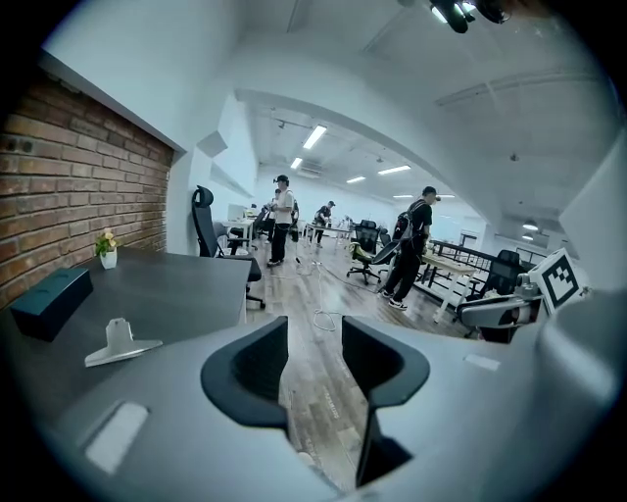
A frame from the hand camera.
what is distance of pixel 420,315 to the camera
Approx. 160.0 cm
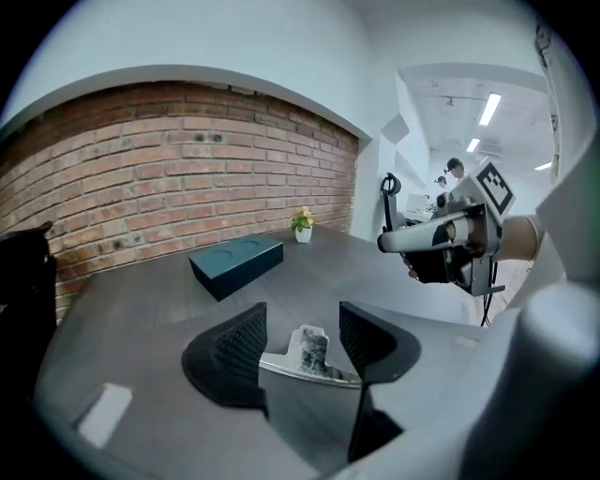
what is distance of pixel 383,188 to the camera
Approx. 104.3 cm
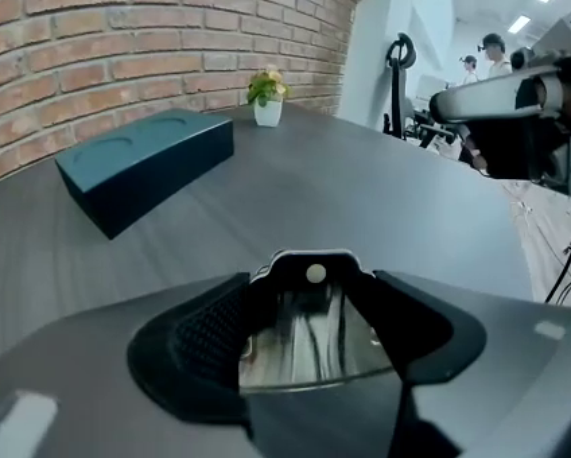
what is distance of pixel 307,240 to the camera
Approx. 22.3 cm
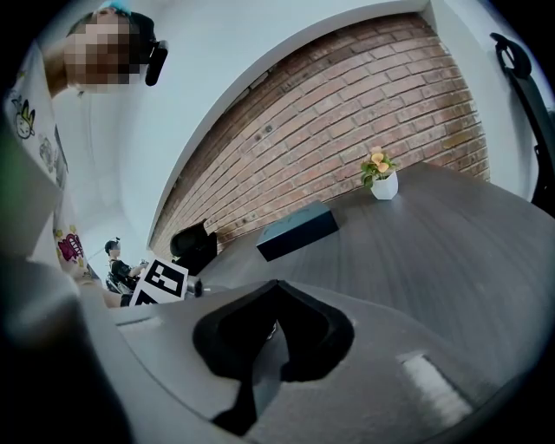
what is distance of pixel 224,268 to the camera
Approx. 54.0 cm
